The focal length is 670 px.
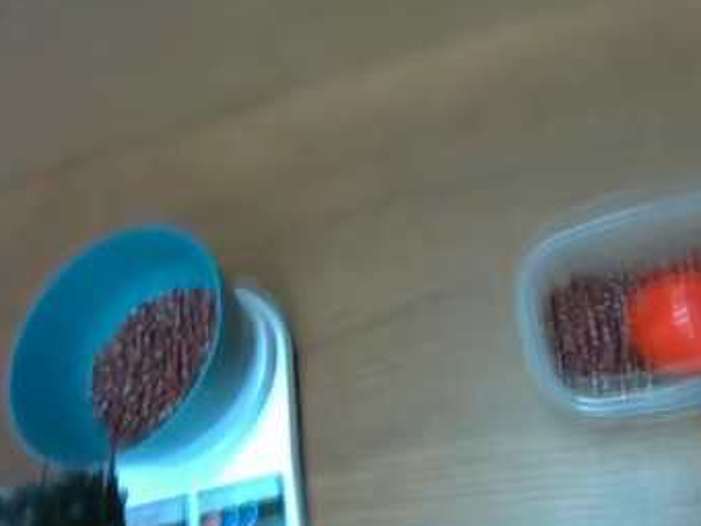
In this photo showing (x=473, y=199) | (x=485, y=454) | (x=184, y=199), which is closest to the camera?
(x=485, y=454)

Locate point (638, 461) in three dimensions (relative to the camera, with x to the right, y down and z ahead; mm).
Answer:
(175, 121, 386)

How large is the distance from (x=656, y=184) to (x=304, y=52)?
0.34 meters

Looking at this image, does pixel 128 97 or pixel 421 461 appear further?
pixel 128 97

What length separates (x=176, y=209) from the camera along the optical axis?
65.3cm

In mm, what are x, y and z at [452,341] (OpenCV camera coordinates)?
(74, 56, 474)

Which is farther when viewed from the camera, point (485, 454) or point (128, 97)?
point (128, 97)

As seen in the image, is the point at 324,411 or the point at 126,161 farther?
the point at 126,161

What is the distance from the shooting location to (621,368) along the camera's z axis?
1.228ft

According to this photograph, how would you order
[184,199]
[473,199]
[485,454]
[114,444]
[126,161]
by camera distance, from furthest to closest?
[126,161] > [184,199] > [473,199] > [114,444] > [485,454]

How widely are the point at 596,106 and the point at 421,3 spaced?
184 mm

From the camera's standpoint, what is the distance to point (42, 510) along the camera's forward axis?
3.27 inches

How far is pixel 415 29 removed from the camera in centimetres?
61.0

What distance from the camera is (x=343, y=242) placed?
1.820ft

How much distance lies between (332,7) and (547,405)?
38.4 centimetres

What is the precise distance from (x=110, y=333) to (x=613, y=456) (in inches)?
14.90

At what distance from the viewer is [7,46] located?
0.63 m

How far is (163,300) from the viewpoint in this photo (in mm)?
535

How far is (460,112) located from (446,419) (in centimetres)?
26.5

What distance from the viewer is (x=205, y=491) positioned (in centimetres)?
47.9

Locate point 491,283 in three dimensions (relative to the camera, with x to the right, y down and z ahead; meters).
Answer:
(0.104, 0.015, 0.481)

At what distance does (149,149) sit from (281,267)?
0.761ft

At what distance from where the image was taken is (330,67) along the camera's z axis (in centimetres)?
64.6
